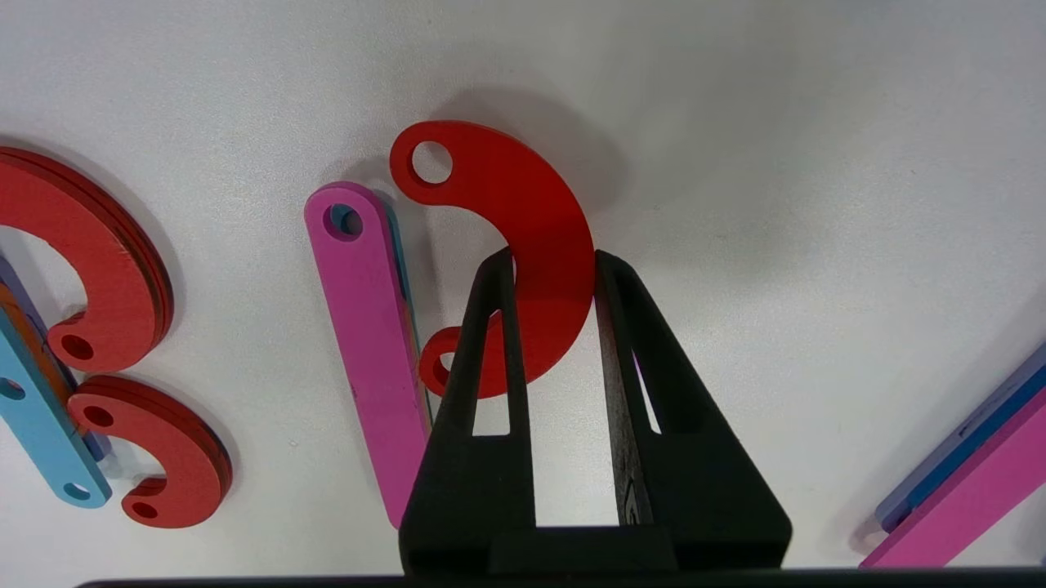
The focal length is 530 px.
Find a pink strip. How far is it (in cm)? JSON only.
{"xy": [367, 327], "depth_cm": 14.5}
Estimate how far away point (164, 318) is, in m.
0.157
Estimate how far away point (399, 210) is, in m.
0.136
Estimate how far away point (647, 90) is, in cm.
11.6
